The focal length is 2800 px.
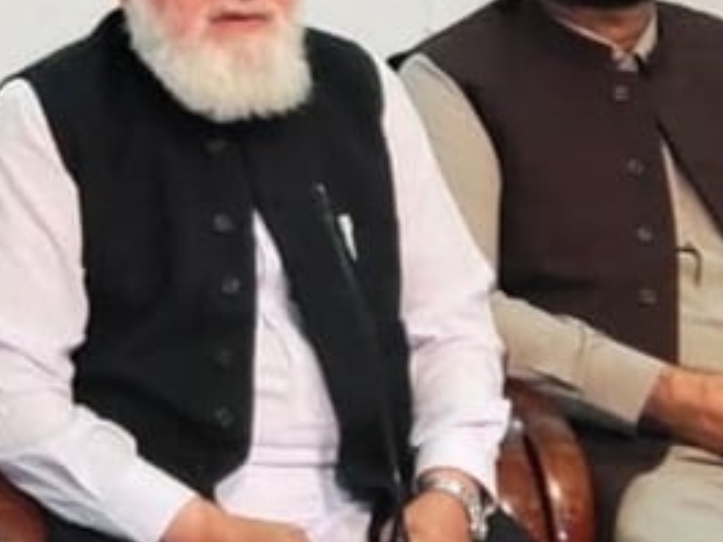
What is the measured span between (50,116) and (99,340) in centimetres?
28

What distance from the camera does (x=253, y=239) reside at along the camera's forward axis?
3.39m

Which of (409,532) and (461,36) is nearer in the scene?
(409,532)

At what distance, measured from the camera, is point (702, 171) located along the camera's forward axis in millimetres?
3858

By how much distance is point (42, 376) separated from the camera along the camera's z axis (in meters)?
3.27

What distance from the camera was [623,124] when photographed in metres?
3.84

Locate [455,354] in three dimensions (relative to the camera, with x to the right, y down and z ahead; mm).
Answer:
(117, 103, 3466)

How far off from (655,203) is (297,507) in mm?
763

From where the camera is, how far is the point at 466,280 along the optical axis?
3.54m

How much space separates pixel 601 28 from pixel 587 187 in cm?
26

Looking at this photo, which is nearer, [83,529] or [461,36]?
[83,529]

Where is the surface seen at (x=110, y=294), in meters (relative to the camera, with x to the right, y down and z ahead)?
(-0.30, 0.03, 3.35)

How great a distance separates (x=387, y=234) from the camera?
11.4 feet

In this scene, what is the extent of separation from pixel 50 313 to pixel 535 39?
35.5 inches

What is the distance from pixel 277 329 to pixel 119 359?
20 cm

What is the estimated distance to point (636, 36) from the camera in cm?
393

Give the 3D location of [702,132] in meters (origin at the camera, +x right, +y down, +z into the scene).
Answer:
(0.47, -0.19, 3.88)

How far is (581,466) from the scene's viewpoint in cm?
350

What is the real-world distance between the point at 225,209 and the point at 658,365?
63 centimetres

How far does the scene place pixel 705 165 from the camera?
3.86m
